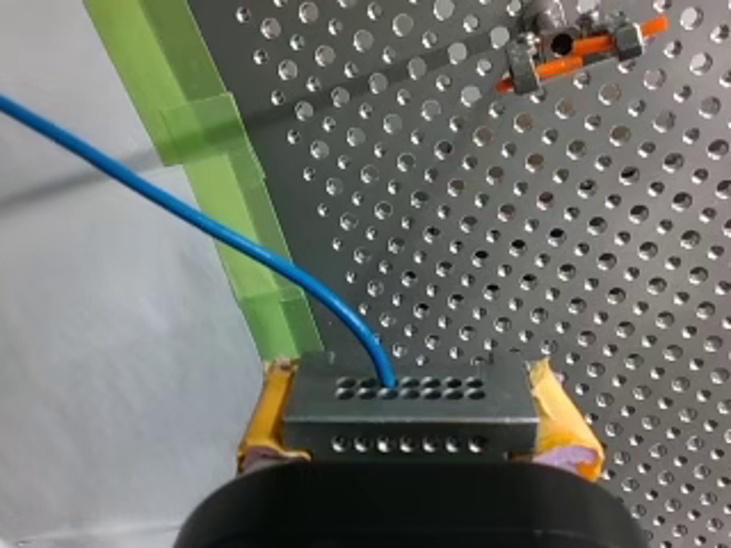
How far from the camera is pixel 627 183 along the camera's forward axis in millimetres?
330

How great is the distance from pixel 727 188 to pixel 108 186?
320 mm

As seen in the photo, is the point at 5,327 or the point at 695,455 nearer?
the point at 695,455

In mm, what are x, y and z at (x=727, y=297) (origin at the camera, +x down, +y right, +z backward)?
(12, 183, -341)

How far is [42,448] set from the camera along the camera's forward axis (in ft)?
1.62

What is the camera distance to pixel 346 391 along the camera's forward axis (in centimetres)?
11.5

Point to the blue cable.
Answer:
[183, 206]

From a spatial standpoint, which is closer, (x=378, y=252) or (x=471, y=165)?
(x=471, y=165)

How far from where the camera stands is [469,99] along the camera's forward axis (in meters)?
0.33

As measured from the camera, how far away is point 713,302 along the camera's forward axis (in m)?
0.34

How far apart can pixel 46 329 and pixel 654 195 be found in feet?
1.19

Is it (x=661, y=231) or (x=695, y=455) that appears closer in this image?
(x=661, y=231)

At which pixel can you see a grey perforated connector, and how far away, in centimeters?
(412, 409), 10.9 centimeters

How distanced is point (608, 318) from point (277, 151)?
194mm

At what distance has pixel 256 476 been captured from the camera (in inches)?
3.40

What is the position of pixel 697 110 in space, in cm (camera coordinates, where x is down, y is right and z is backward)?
(-7.5, 15.2, -31.1)

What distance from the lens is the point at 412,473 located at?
0.09 metres

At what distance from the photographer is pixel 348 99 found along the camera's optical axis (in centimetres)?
34.1

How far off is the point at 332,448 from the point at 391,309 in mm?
271
